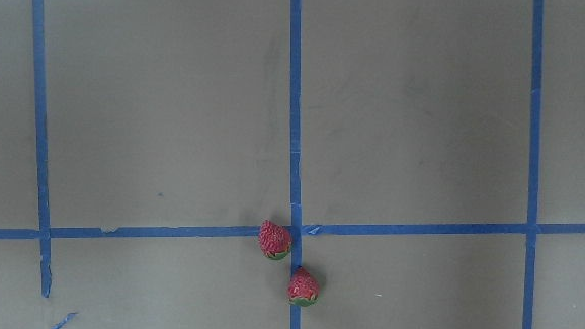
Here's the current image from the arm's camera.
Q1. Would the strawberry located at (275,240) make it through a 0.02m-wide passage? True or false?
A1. false

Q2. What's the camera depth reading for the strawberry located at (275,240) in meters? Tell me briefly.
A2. 0.431m from the camera.

